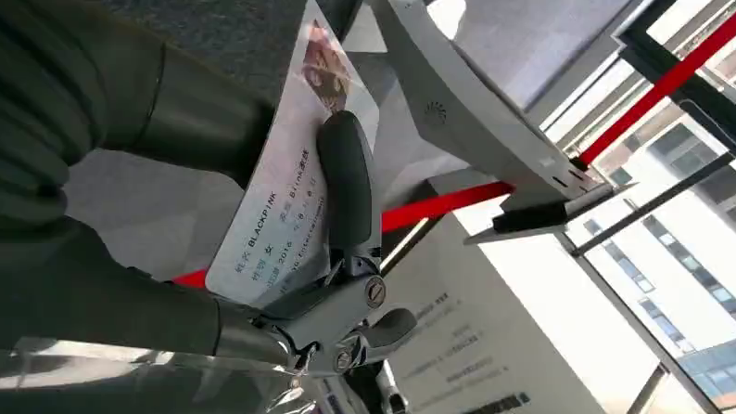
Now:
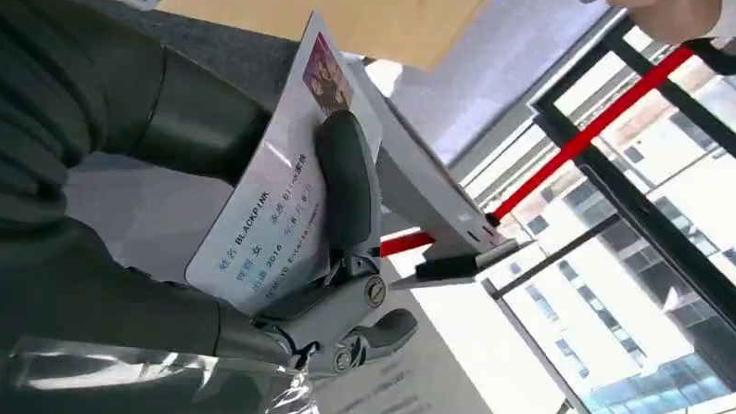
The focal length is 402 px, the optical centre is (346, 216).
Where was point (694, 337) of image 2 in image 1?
out of view
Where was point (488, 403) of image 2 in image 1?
[571, 365]
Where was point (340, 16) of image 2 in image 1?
out of view
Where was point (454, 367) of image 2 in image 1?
[531, 328]
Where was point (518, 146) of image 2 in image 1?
[600, 87]
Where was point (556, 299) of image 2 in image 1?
[644, 257]
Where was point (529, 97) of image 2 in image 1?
[615, 26]
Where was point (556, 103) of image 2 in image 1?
[649, 30]
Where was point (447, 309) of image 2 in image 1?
[522, 267]
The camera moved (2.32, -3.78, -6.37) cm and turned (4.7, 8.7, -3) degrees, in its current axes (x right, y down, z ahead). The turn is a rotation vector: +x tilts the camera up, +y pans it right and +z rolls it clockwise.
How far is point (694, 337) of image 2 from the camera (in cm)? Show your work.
Same point in image 1: out of view, so can't triangulate
Estimated depth ≈ 310.6 cm
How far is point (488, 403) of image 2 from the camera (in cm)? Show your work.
Same point in image 1: (571, 365)
Lens distortion: small
Corrected for the turn = (571, 365) rotated by (-4.7, -8.7, 3) degrees = (494, 402)
Parallax in x = 494 - 488 = 6 px, too small to triangulate
Estimated depth ≈ 299.3 cm
